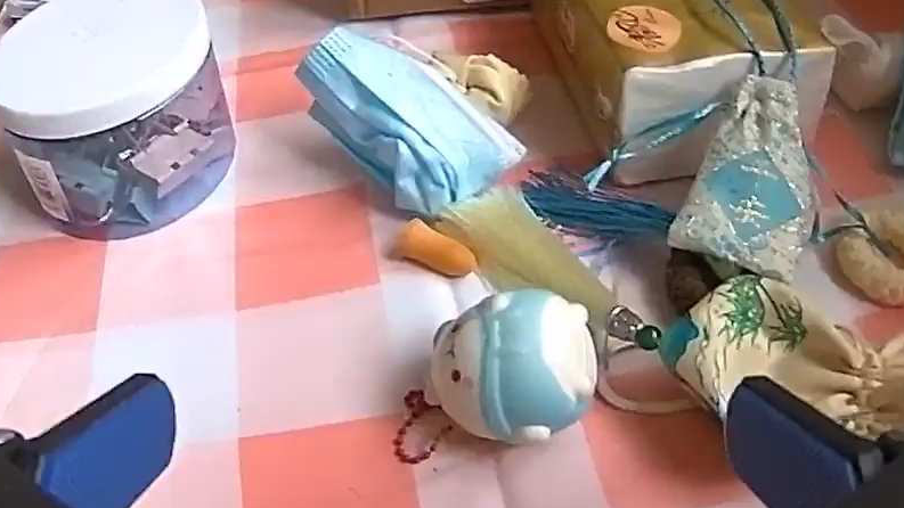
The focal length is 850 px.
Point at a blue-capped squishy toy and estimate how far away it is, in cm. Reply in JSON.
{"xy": [520, 366], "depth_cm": 23.4}
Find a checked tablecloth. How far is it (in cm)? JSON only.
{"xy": [302, 486], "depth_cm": 25.2}
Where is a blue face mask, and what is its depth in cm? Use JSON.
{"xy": [400, 115], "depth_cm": 32.2}
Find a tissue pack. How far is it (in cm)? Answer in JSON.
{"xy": [661, 23], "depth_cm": 32.5}
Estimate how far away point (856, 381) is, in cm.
23.6
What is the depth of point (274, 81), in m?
0.413
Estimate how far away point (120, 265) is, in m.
0.328
